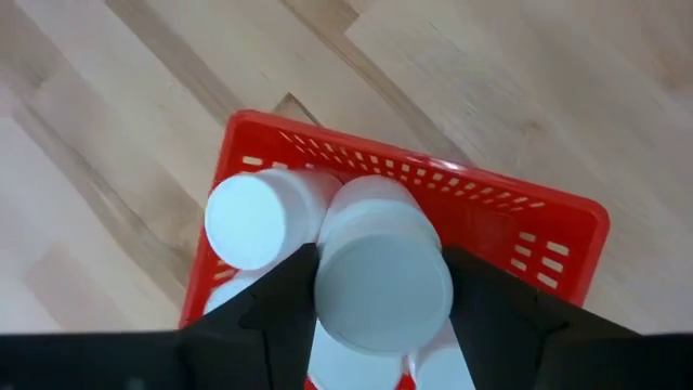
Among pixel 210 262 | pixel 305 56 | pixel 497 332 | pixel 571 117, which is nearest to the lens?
pixel 497 332

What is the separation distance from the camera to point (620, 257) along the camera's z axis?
0.578ft

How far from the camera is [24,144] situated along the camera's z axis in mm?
232

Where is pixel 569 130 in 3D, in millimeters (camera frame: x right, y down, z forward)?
(112, -35, 178)

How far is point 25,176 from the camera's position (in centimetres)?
23.3

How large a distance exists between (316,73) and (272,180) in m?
0.092

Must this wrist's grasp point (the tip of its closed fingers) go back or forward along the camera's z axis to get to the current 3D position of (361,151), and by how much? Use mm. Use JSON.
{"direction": "forward", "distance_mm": 31}

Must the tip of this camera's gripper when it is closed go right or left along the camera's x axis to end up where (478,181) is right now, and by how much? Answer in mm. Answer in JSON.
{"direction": "right", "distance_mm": 39}

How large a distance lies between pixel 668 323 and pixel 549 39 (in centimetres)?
15.5

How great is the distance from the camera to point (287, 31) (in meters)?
0.200

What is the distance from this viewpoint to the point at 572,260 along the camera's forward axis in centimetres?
13.4

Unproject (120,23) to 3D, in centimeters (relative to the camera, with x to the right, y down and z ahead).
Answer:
(-14.3, -10.9, 21.7)

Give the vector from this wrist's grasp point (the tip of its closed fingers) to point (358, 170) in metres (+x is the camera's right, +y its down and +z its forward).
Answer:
(-0.005, -0.033, 0.072)

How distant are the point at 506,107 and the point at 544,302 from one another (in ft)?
0.458

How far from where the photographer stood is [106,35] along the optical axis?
0.718ft

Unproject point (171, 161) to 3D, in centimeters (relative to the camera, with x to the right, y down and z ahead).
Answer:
(-11.0, -2.2, 21.5)

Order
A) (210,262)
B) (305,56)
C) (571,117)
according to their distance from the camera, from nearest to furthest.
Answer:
(210,262) → (571,117) → (305,56)

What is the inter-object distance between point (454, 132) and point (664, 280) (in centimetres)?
12.7

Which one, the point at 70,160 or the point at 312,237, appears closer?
the point at 312,237

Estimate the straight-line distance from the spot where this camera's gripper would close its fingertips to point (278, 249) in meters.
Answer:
0.041

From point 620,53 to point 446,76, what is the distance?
85mm

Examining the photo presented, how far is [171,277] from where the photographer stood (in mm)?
218

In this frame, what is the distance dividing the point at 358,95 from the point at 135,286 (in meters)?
0.184

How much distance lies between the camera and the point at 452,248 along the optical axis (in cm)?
10.2

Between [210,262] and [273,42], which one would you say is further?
[273,42]

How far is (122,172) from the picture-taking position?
22.1 cm

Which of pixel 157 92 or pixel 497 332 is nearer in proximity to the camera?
pixel 497 332
